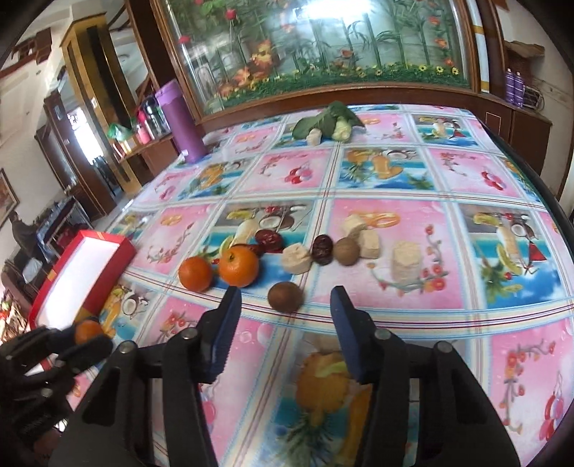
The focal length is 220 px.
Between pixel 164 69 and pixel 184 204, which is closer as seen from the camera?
pixel 184 204

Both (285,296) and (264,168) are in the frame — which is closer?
(285,296)

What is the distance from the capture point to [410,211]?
0.648 ft

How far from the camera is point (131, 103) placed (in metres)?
1.50

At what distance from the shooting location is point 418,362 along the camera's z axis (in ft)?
0.20

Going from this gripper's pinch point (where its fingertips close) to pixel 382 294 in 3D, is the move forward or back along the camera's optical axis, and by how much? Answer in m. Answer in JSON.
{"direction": "forward", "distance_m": 0.019}

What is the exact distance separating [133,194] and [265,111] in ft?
5.75

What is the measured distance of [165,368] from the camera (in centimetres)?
5.8

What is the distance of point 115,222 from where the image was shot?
37.4 centimetres

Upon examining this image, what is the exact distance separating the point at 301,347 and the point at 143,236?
307 millimetres

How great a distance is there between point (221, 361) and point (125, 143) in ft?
6.99

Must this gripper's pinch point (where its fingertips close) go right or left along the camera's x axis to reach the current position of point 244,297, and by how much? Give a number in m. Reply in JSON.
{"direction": "left", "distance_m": 0.035}

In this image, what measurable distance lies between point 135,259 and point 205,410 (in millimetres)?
244

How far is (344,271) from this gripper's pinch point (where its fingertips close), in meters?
0.07

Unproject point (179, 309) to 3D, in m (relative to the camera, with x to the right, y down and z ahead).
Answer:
(-0.101, 0.069, 0.186)

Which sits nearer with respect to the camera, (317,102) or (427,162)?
(427,162)

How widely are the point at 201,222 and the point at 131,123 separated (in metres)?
2.12

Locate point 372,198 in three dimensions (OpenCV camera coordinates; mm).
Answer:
(95, -42, 224)

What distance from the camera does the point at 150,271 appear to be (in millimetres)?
239

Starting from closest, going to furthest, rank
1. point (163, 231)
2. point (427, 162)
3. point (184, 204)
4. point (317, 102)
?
point (427, 162) → point (163, 231) → point (184, 204) → point (317, 102)

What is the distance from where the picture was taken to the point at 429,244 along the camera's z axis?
164mm

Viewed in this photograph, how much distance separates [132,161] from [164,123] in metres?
0.61

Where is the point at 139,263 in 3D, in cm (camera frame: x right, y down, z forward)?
(-20.2, 3.7, 25.8)

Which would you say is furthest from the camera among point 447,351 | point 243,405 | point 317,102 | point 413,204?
point 317,102

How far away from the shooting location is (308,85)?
103.4cm

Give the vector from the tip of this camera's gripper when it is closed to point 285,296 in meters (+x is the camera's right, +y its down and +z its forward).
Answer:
(0.000, 0.005, 0.019)

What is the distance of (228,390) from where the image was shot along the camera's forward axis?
0.12 meters
